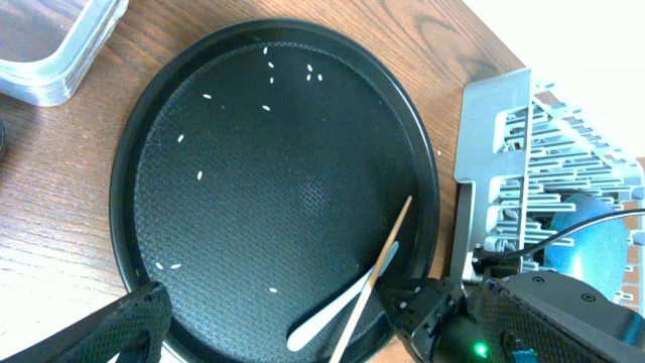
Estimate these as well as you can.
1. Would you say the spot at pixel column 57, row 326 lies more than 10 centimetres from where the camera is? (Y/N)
Y.
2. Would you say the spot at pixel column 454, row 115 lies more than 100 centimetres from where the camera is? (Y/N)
N.
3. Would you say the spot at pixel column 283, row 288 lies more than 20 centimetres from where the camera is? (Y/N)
Y.
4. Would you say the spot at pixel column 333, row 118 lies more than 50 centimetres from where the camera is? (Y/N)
N.
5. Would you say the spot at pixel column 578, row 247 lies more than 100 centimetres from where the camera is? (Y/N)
N.
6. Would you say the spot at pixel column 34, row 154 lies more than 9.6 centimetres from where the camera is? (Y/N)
Y.
